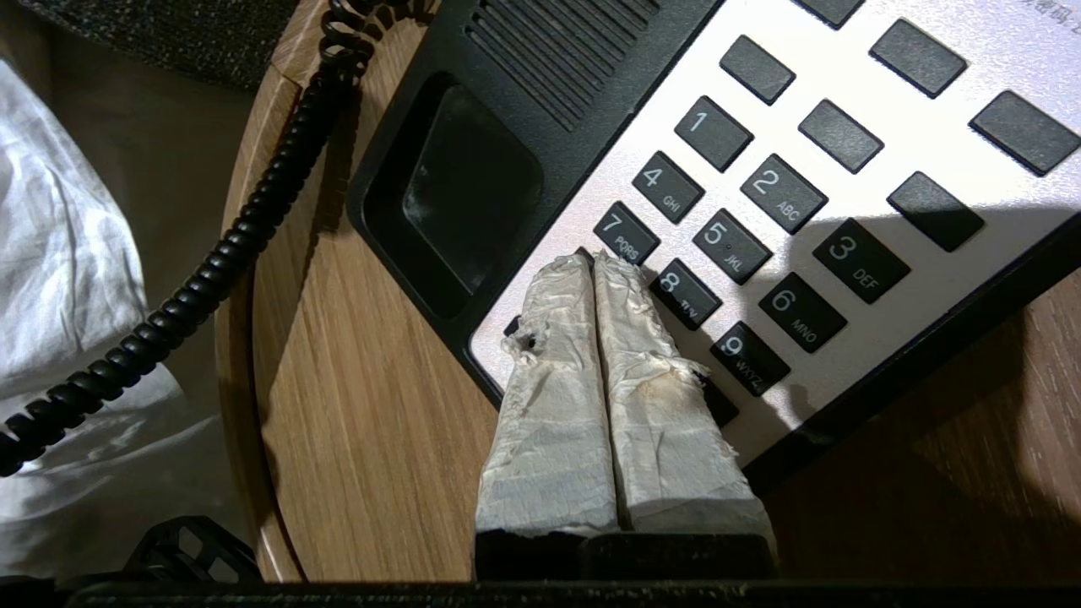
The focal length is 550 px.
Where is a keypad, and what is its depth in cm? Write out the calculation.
Pixel: (782, 192)
Endpoints: (756, 169), (810, 217)
Size in the image = √((810 − 756)² + (217 − 169)²) = 72 px
True size ≈ 1.5 cm
Depth = focal length × true size ÷ size in the image = 550 × 1.5 ÷ 72 = 11.5 cm
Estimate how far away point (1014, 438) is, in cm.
13.2
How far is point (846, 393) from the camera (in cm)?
11.2
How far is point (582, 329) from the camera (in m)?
0.099
